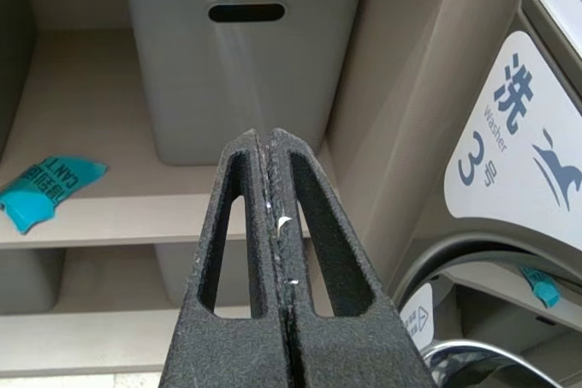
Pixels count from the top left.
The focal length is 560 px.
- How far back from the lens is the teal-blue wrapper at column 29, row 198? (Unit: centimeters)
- Somewhere near 71.2 cm.
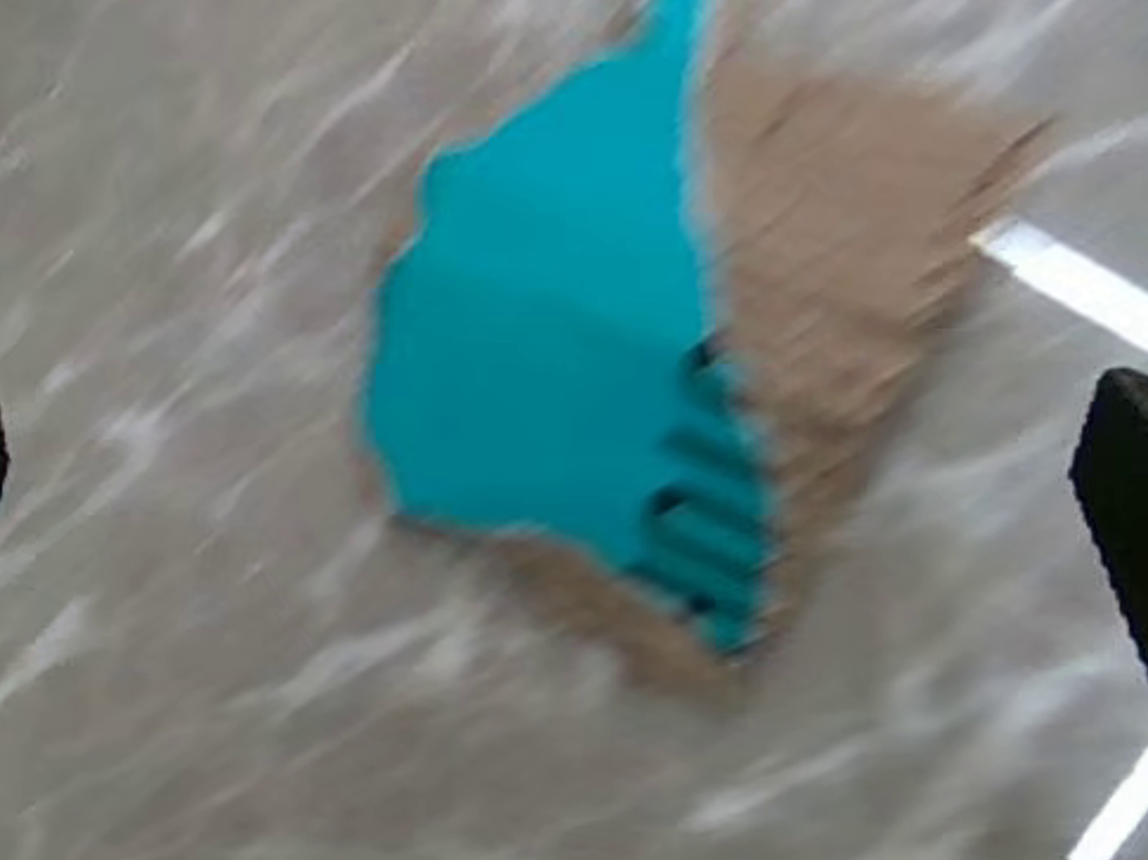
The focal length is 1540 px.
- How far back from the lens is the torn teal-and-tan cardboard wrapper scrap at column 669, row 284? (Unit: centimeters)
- Somewhere near 24.0 cm.
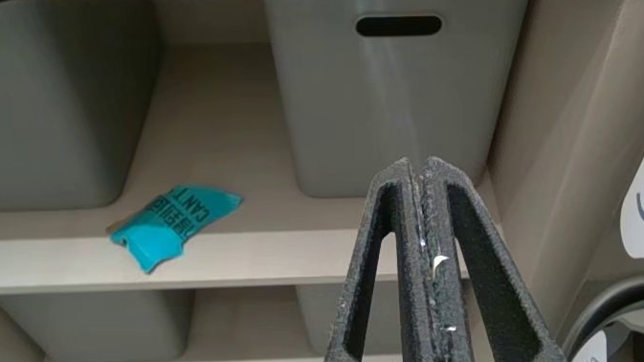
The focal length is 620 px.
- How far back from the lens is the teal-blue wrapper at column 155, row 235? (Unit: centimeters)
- Somewhere near 70.8 cm.
